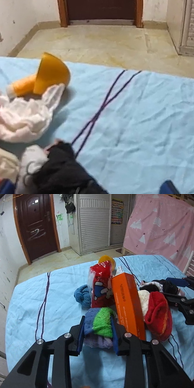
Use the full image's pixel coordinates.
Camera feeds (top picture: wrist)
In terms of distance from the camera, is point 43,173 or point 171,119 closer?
point 43,173

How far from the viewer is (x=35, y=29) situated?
233.5 cm

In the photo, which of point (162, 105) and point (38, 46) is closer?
point (162, 105)

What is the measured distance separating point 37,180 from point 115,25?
7.744 ft

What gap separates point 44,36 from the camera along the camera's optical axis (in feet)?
7.198

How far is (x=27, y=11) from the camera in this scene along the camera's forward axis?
210.3 cm

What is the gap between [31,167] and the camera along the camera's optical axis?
0.340ft

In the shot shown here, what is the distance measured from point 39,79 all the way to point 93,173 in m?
0.097

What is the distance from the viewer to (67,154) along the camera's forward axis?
11.6 centimetres

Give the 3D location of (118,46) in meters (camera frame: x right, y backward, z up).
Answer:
(0.193, -1.909, 0.448)

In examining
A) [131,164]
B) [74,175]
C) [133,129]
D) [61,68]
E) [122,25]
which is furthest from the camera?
[122,25]

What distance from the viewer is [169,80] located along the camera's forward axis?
215 mm

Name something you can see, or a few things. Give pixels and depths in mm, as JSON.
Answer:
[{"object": "white cloth", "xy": [26, 114], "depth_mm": 168}]

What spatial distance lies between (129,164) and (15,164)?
78 mm

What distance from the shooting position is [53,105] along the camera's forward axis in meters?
0.180

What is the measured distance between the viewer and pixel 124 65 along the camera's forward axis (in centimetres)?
166.3

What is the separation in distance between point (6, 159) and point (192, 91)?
17.3cm

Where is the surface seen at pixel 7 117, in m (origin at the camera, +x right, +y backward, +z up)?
(-0.071, -0.164, -0.015)
